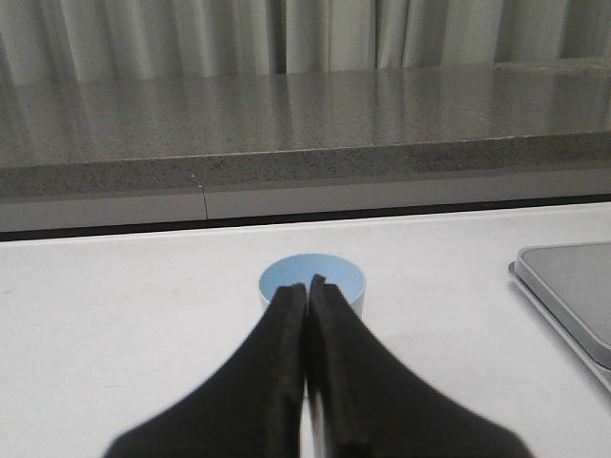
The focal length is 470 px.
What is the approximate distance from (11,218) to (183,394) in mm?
370

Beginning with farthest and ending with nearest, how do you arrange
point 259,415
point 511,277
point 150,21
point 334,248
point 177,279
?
point 150,21, point 334,248, point 177,279, point 511,277, point 259,415

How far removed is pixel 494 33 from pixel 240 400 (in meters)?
1.224

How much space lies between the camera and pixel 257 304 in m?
0.439

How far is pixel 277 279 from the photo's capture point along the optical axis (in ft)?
1.170

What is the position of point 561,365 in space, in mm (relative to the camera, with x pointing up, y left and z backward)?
(-119, -191, -354)

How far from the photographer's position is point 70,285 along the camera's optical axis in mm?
478

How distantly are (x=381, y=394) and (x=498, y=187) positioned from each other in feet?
1.905

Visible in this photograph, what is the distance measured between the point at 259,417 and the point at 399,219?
1.757 ft

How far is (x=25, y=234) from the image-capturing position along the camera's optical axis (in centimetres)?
58.0

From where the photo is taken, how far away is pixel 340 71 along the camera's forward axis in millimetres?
1129

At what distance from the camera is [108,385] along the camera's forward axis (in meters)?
0.354

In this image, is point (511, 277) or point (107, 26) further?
point (107, 26)

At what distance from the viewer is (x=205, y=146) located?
581 millimetres

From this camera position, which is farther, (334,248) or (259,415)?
(334,248)

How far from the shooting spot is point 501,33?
1138mm

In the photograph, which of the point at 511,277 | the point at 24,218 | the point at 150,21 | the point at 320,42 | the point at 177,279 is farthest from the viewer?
the point at 320,42

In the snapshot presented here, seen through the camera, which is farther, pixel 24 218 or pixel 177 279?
pixel 24 218

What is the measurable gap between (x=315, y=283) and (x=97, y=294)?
40.4 centimetres

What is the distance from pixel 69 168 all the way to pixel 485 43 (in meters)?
0.981

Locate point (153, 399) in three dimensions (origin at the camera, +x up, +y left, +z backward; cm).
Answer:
(-13.9, 11.1, -34.2)

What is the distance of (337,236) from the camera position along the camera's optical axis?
552 mm

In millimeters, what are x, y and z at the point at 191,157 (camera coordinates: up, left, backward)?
(58, 134, -548)
